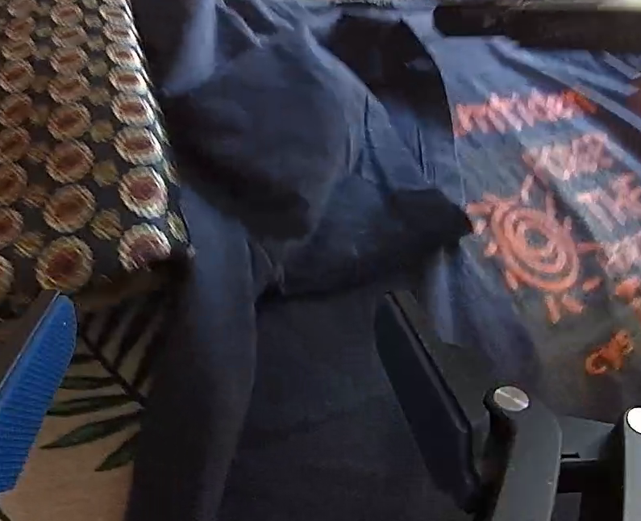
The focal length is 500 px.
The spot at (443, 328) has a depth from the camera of 8 in.
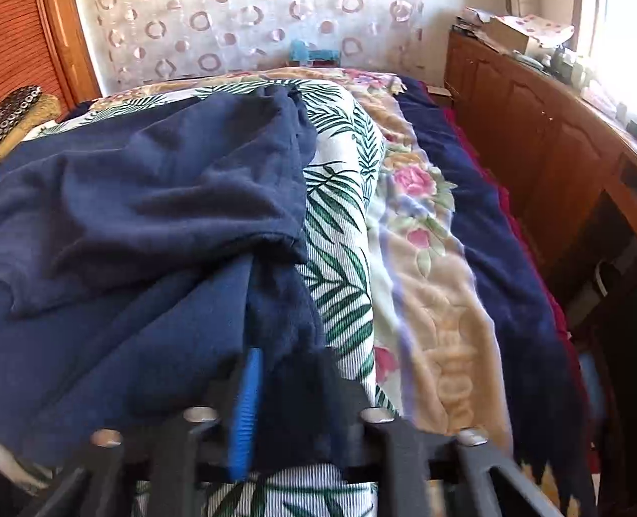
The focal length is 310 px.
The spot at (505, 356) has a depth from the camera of 16 in.
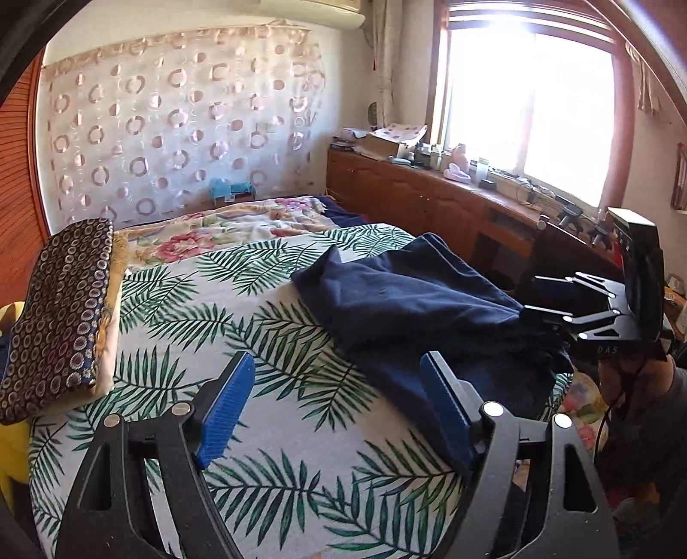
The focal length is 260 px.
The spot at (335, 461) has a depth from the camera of 7 in.
